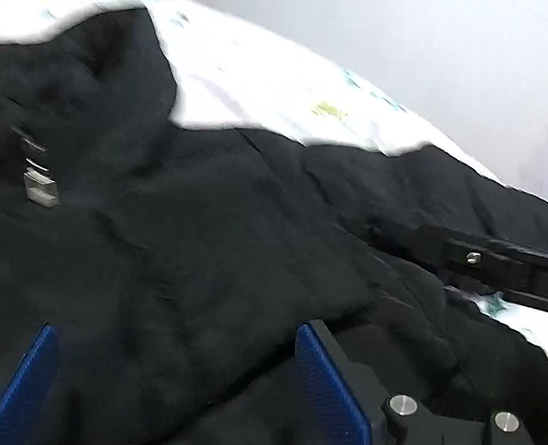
- depth of pixel <447, 346>
Use centimetres.
- The depth is 22.6 centimeters.
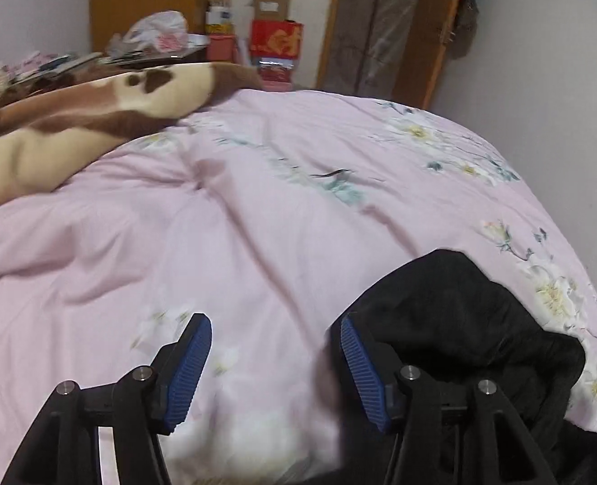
- depth of pixel <276, 300>
Use centimetres.
- The depth is 28.2 centimeters.
